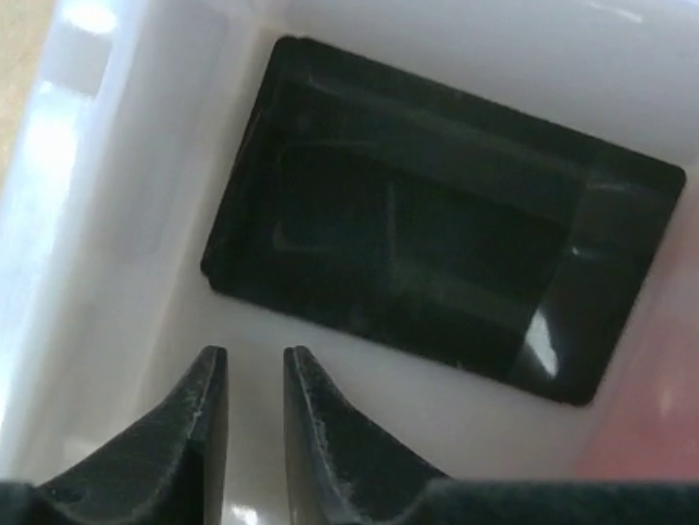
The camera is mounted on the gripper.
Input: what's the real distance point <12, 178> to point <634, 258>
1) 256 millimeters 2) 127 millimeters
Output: 2
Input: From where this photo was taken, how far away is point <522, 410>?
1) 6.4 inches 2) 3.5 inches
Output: 1
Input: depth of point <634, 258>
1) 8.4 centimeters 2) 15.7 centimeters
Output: 2
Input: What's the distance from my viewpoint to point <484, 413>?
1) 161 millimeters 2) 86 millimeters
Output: 1
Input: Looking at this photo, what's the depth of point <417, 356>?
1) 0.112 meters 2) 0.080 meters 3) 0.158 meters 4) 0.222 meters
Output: 3
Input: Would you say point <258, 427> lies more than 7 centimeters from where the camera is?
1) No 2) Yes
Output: 2
